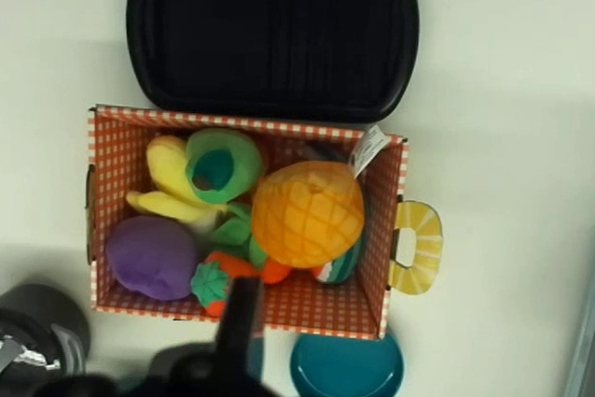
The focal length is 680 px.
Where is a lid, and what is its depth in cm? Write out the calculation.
Location: (273, 25)
Edge pixels: (127, 20), (417, 36)
Span in the image = √((417 - 127)² + (36 - 20)²) = 290 px
Real span ≈ 26.0 cm
Distance from the camera = focal length · real span / span in the image = 680 · 26.0 / 290 = 61.0 cm
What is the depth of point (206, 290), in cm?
58.3
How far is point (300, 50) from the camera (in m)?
0.634
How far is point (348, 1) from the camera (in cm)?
62.0
